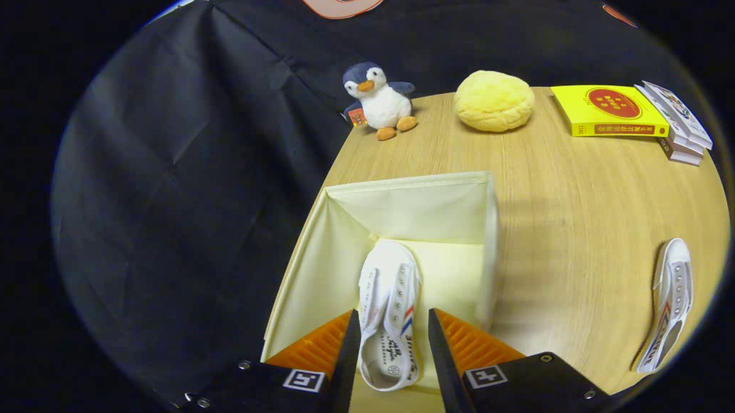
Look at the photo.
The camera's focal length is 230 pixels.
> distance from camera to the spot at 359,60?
656 mm
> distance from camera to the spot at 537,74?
417 mm
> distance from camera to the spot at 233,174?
741 mm
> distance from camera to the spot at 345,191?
266 mm
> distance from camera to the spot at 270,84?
742 mm
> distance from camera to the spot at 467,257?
276 mm
